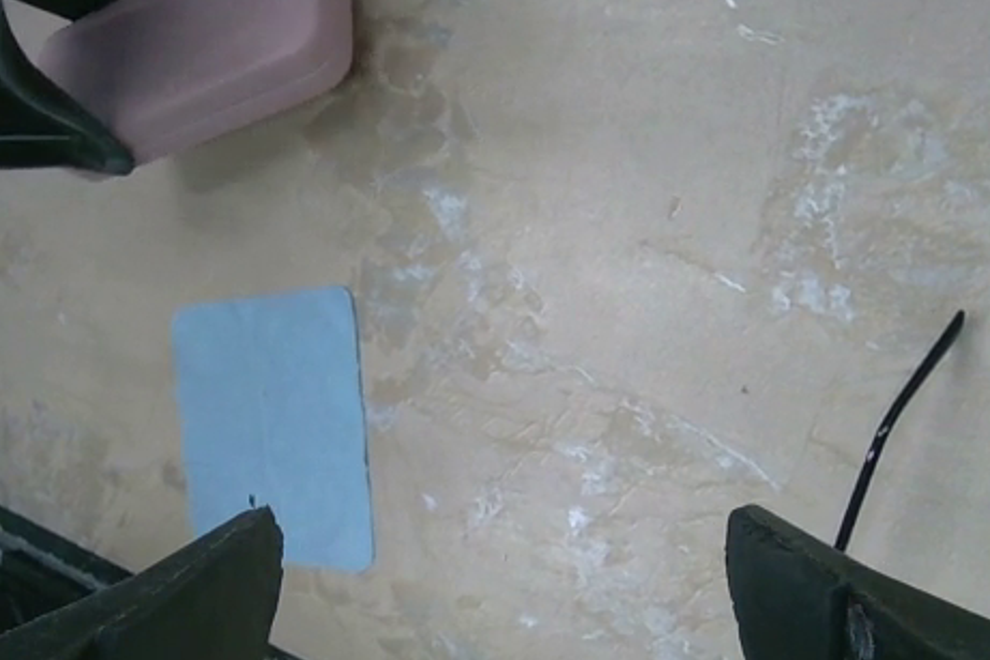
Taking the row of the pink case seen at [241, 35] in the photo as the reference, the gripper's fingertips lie below it.
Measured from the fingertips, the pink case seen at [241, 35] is 29 centimetres away.
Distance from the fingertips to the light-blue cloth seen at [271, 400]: 31 centimetres.
